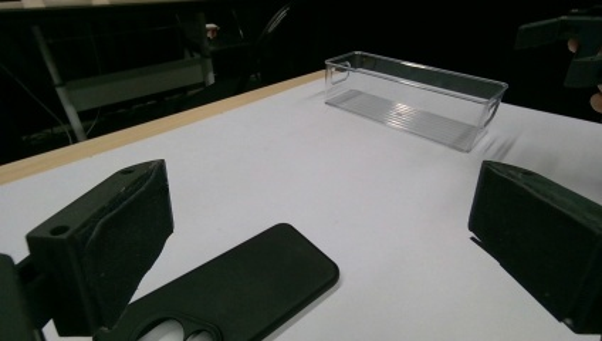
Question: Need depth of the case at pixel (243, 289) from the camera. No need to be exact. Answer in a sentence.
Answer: Relative to the camera, the case at pixel (243, 289) sits at a depth of 228 millimeters.

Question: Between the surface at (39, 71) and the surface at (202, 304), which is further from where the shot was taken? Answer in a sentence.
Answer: Between the surface at (39, 71) and the surface at (202, 304), the one that lies farther from the camera is the surface at (39, 71).

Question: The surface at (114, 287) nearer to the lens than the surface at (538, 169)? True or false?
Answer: true

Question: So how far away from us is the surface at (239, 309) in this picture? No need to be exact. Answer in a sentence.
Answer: The range from the camera to the surface at (239, 309) is 215 millimeters.

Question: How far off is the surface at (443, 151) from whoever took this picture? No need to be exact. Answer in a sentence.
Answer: The surface at (443, 151) appears at a camera distance of 421 millimeters.

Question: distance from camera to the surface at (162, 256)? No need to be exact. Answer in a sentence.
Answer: The surface at (162, 256) appears at a camera distance of 263 millimeters.

